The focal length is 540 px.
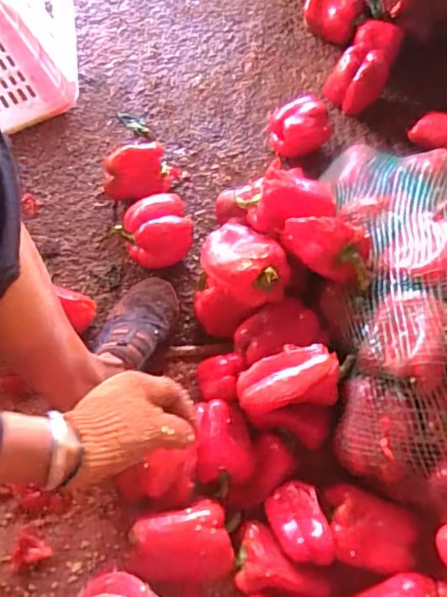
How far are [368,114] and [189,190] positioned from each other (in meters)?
0.422

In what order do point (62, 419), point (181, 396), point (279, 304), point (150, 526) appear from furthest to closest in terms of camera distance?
point (279, 304) > point (150, 526) > point (181, 396) > point (62, 419)

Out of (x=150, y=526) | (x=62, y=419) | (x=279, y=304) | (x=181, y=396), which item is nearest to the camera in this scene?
(x=62, y=419)

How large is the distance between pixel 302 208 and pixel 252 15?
526 millimetres

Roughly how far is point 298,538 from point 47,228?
520 millimetres

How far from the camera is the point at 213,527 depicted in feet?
2.119

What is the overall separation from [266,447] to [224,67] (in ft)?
2.098

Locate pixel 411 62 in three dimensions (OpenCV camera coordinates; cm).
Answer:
(33.1, -42.0, 96.2)

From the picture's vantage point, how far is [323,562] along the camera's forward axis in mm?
650

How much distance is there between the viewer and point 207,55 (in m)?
0.943

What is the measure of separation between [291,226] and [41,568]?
0.507 meters

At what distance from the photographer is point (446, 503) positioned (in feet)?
2.172

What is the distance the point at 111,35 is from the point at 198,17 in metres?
0.172

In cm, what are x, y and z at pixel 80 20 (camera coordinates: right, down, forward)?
(-26.2, -51.3, 92.3)

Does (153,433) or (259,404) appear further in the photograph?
(259,404)

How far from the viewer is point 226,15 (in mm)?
987

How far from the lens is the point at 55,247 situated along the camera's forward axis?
78.2 centimetres

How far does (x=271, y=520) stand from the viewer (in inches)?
26.25

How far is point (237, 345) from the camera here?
72.4 cm

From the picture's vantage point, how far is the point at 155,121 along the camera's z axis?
88.9cm

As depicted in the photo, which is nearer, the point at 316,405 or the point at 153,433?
the point at 153,433

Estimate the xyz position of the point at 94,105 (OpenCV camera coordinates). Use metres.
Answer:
(-0.219, -0.329, 0.872)

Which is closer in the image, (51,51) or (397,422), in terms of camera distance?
(397,422)
